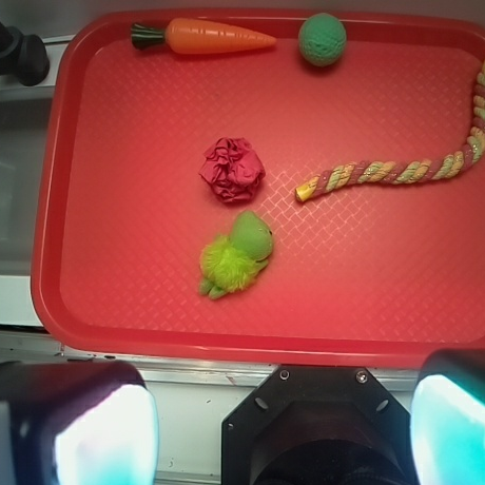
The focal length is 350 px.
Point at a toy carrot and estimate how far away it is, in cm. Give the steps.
Pixel: (209, 36)
Opposite edges: (131, 32), (275, 42)
Size in the image = sqrt((275 - 131)^2 + (42 - 32)^2) = 144 px
Actual size: about 13.1 cm
Distance from the camera = focal length * actual size / size in the image = 350 * 13.1 / 144 = 31.8 cm
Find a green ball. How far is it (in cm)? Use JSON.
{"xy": [322, 39], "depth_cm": 28.5}
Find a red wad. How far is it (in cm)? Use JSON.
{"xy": [232, 170], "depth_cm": 27.3}
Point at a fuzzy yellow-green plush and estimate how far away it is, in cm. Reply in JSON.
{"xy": [236, 256], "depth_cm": 27.2}
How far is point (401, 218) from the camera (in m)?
0.290
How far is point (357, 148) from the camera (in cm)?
29.7
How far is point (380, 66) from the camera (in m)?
0.304
